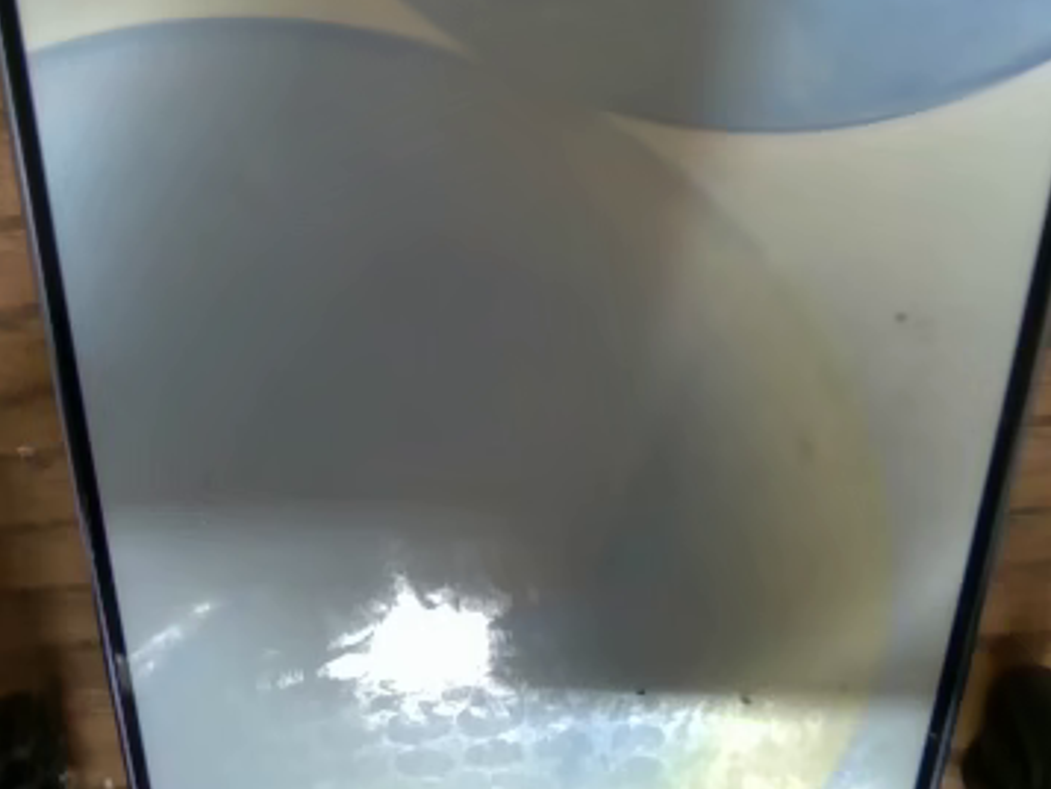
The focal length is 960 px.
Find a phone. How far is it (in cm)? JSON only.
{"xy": [554, 175], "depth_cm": 7.0}
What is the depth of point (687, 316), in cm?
7.4
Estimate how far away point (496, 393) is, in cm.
7.6
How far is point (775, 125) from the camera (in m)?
0.068
